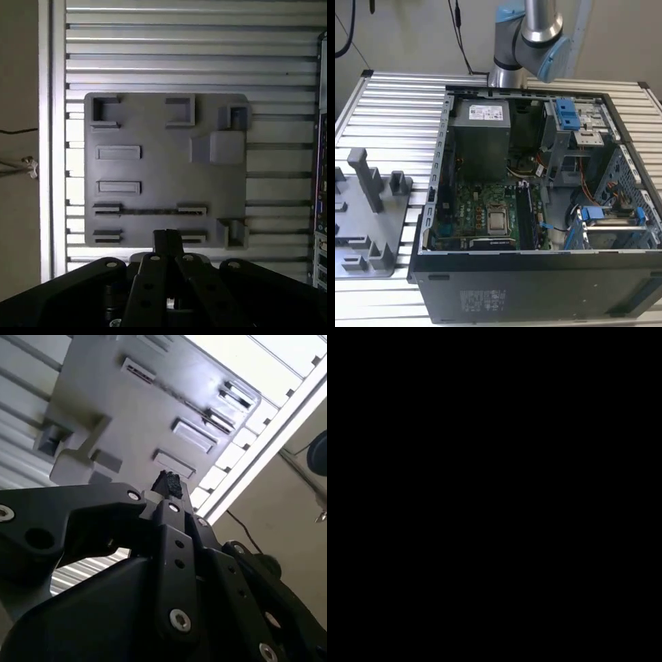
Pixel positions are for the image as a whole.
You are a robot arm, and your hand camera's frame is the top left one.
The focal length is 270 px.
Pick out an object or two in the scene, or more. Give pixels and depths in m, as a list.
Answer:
- slatted table [198, 40]: 0.365 m
- grey tray [157, 171]: 0.358 m
- ram [151, 211]: 0.359 m

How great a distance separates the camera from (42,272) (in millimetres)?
359

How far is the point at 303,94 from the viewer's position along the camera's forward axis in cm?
37.7

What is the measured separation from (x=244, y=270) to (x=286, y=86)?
329 millimetres

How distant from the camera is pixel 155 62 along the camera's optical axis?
1.187 ft

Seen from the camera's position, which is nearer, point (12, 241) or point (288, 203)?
point (288, 203)

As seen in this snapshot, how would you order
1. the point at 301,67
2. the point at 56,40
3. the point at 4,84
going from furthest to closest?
the point at 4,84 > the point at 301,67 > the point at 56,40

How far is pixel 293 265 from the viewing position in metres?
0.39

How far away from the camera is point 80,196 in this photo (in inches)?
14.22

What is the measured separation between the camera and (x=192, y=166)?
362 mm

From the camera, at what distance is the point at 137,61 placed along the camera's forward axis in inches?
14.18

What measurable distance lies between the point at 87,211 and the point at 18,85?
0.98 metres

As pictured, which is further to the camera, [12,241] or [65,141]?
[12,241]

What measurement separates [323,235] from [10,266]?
47.38 inches

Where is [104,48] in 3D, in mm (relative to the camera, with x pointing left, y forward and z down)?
(79, 357, -154)

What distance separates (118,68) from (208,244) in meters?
0.27

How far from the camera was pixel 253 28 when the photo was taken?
369 mm

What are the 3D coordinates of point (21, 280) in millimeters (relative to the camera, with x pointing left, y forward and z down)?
(617, 1115, 508)
